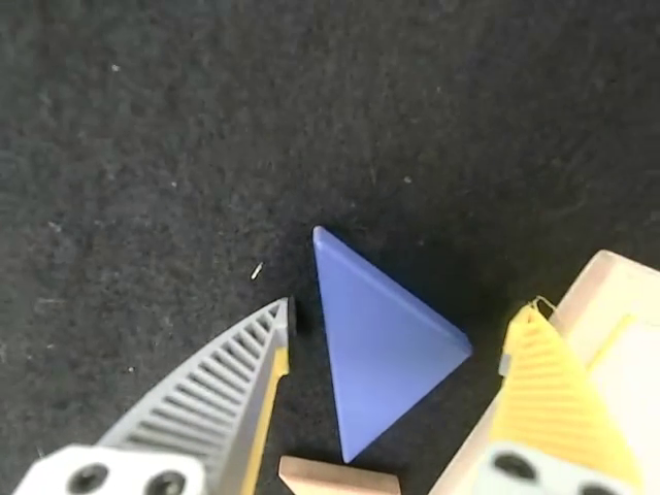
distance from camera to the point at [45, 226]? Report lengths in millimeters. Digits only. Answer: 116
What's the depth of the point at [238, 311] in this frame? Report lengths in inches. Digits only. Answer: 4.9
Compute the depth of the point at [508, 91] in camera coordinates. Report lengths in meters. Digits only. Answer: 0.105
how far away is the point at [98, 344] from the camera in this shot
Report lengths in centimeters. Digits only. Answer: 12.7
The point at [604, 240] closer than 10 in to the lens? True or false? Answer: true
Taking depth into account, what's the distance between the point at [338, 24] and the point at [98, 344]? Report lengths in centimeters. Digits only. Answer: 10.2
